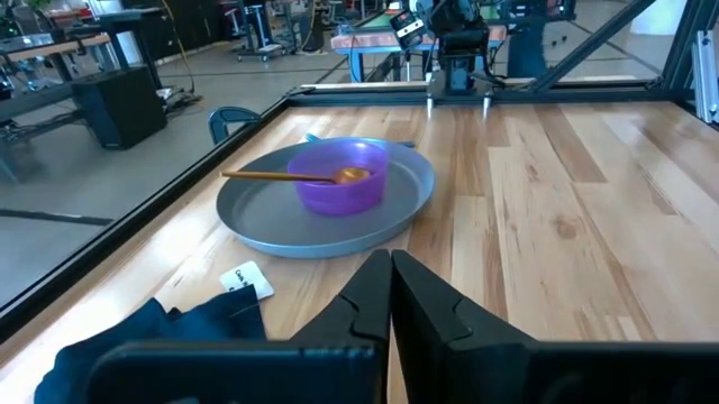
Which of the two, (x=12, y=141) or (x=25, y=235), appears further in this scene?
(x=12, y=141)

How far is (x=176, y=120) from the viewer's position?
3713 millimetres

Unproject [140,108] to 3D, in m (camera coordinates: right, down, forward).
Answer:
(-2.001, -0.876, 3.259)

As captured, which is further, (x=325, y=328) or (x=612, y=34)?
(x=612, y=34)

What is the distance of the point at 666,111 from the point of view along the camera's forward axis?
1.988 feet

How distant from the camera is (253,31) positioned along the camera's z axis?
5267mm

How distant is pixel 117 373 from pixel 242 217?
0.418m

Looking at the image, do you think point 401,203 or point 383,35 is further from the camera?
point 383,35

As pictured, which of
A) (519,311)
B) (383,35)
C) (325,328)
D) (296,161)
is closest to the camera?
(325,328)

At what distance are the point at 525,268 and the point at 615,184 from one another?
0.202 metres

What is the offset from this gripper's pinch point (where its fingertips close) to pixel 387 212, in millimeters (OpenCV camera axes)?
(18, -11, 306)

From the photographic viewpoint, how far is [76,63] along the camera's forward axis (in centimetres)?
335.4

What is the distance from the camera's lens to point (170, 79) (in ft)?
14.891

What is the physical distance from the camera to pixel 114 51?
3.431 m

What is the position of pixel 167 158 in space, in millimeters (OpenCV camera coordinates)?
(-1551, -370, 2886)

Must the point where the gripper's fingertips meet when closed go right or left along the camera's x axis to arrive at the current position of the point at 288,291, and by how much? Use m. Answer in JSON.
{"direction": "left", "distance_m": 0.077}

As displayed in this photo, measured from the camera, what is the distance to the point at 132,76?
10.381 feet

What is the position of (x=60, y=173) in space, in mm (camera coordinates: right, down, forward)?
(-2380, -250, 2832)

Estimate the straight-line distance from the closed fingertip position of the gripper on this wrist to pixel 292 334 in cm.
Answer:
20.6

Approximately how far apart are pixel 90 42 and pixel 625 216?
4.143 m

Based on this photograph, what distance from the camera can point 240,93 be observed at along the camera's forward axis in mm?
3806

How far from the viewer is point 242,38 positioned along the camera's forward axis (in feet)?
17.918

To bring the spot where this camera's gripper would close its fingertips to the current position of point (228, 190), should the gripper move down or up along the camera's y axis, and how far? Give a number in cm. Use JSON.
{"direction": "up", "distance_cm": 3.8}

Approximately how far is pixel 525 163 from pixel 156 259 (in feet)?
1.537

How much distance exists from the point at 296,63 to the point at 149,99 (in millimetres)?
2093

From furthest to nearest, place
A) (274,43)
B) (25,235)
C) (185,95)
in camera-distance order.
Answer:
(274,43) > (185,95) > (25,235)

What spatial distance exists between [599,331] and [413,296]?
10.18 inches
